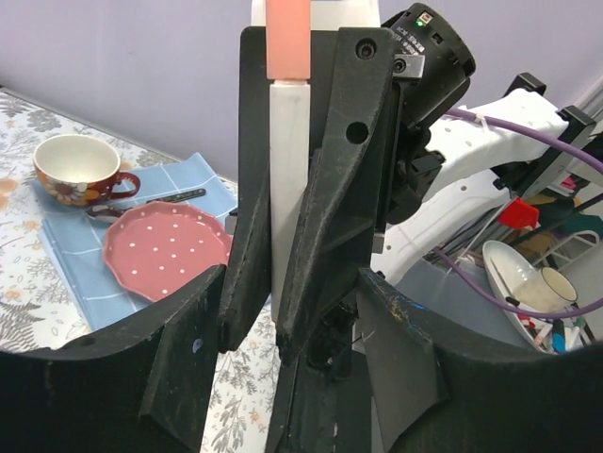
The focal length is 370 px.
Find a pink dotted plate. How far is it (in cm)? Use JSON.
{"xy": [162, 243], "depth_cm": 57.9}
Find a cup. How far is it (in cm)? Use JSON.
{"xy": [78, 172], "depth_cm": 57.6}
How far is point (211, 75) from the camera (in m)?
0.661
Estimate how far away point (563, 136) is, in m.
0.374
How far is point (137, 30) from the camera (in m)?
0.629
